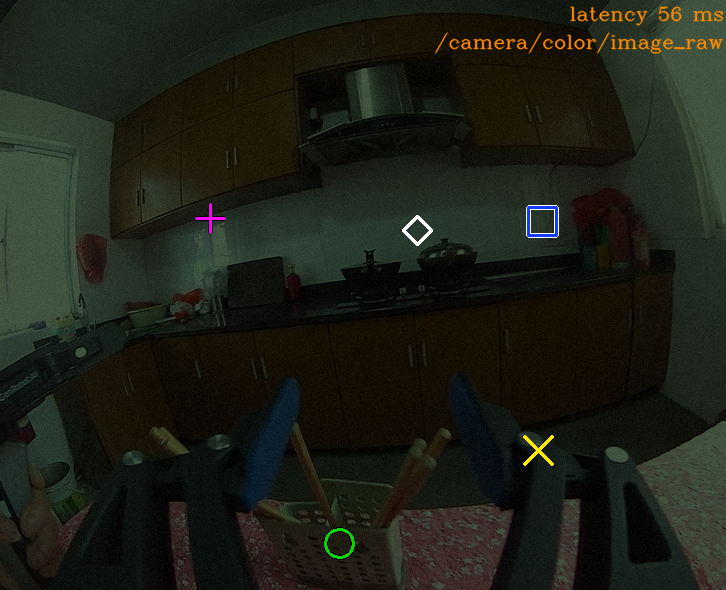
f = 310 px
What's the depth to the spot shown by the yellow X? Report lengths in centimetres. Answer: Roughly 7 centimeters from the viewpoint.
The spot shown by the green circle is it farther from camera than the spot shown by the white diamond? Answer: No.
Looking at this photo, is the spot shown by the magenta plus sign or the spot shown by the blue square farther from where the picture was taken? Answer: It's the spot shown by the magenta plus sign.
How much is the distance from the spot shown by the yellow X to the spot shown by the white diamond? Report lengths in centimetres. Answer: Close to 188 centimeters.
